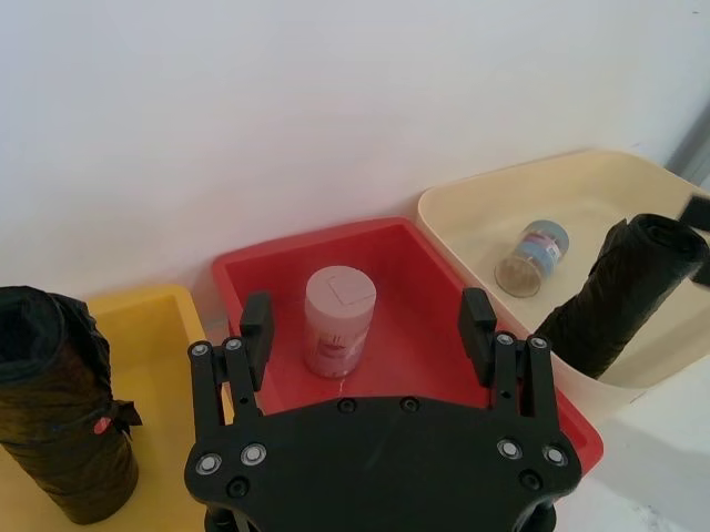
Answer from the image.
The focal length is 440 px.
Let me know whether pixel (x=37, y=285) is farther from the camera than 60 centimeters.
no
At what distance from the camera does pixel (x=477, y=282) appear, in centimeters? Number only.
34.1
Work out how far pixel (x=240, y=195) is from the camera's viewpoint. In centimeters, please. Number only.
31.7
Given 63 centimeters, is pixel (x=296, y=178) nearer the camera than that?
yes
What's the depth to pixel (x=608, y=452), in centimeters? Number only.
33.3
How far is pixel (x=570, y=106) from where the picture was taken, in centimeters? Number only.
47.0
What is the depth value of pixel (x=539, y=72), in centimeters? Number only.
40.9
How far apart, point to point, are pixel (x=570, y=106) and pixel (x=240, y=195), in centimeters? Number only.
37.2
